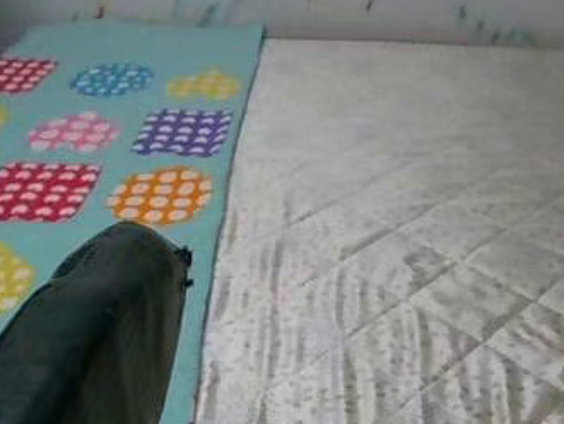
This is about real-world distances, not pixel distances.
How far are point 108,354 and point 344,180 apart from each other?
0.822 meters

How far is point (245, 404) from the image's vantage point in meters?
0.588

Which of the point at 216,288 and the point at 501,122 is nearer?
the point at 216,288

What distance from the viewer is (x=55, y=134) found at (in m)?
0.982

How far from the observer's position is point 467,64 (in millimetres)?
1219

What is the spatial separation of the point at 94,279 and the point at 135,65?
3.735 feet

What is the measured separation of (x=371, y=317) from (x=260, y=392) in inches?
5.45

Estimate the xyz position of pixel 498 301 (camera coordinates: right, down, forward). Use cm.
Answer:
(21.8, 9.1, 68.7)

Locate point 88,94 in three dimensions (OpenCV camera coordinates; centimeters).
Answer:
(-28.4, -17.3, 108.1)

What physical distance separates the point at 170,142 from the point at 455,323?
1.578 feet

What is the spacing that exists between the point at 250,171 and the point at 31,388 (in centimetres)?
84.4

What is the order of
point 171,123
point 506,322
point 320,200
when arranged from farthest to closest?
point 171,123 > point 320,200 > point 506,322

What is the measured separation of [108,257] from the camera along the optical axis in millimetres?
87

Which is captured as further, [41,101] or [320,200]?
[41,101]

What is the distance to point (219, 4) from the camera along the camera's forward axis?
4.333 feet

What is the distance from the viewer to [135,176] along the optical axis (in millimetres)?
894

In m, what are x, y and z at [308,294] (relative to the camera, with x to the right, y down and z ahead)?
(0.028, 0.083, 0.703)

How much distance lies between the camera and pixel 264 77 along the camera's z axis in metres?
1.153

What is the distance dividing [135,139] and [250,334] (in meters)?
0.410

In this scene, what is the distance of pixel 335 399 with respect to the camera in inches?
23.19

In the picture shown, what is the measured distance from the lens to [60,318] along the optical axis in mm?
74

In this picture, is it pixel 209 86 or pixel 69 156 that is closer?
pixel 69 156

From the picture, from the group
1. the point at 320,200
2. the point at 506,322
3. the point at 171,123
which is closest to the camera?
the point at 506,322
